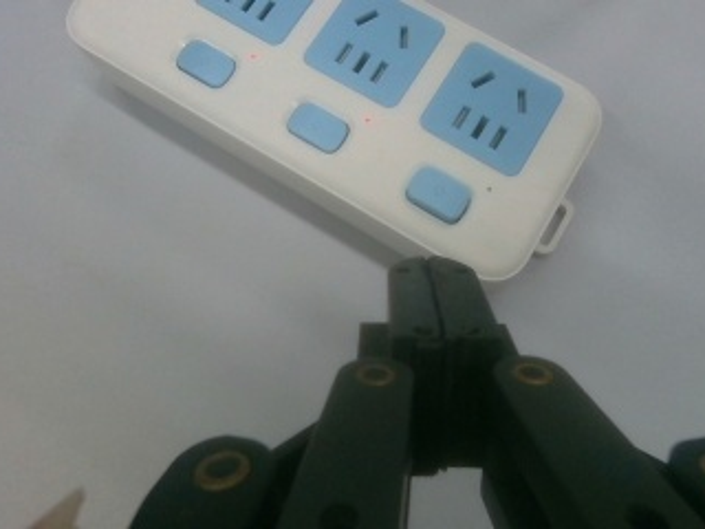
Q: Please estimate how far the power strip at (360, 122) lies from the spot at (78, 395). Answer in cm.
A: 13.0 cm
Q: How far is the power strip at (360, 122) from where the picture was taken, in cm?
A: 14.7 cm
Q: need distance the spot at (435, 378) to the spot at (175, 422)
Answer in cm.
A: 11.7 cm
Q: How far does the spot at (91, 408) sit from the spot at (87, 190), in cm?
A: 7.7 cm
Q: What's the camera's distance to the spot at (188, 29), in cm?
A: 15.6 cm
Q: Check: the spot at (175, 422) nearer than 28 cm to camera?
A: yep
